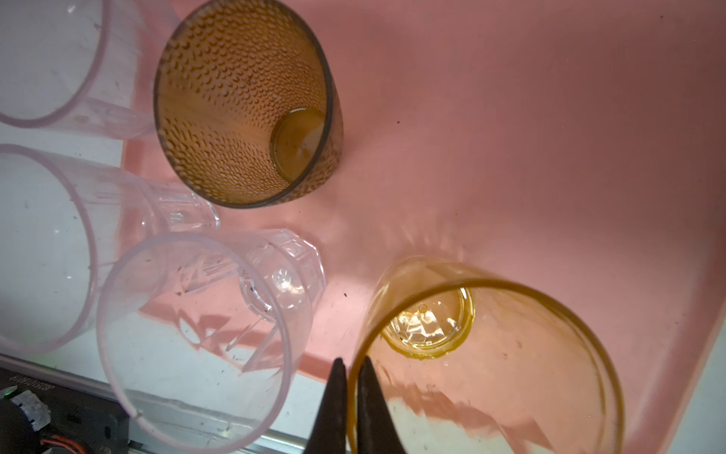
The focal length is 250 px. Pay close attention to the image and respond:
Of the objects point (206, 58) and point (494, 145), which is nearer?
point (206, 58)

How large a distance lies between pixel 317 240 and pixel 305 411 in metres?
0.12

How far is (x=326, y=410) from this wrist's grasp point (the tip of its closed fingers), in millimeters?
26

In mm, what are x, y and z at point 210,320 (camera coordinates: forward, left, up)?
(189, 102, -66)

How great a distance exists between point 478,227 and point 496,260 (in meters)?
0.02

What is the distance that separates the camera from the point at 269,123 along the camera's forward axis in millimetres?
161

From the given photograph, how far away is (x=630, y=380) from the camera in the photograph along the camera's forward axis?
153 millimetres

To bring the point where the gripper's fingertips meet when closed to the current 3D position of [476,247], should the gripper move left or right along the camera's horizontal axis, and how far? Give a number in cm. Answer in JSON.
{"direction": "right", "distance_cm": 8.2}

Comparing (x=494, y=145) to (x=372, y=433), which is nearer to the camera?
(x=372, y=433)

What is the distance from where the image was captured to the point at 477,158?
6.14 inches

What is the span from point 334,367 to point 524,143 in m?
0.16

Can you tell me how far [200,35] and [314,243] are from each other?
0.12m

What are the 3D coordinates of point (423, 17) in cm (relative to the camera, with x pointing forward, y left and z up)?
(15.4, -4.6, 11.8)

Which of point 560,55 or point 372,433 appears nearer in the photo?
point 372,433

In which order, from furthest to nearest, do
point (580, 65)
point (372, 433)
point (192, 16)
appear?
point (580, 65)
point (192, 16)
point (372, 433)

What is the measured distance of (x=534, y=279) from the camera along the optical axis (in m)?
0.16

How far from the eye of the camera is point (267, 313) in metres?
0.19

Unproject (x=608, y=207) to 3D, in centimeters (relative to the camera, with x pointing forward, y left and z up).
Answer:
(14.7, -15.2, 1.0)

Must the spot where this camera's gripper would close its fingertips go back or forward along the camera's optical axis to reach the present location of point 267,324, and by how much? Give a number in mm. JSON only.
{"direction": "forward", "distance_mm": 93}

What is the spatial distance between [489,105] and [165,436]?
0.22 m

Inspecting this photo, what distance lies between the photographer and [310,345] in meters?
0.19

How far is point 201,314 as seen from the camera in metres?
0.19

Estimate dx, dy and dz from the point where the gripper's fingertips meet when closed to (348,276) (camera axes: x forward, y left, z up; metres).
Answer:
(0.082, -0.001, 0.018)

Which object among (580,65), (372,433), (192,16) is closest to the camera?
(372,433)

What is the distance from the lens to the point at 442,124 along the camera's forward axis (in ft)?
0.52

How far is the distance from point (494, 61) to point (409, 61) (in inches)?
1.94

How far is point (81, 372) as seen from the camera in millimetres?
226
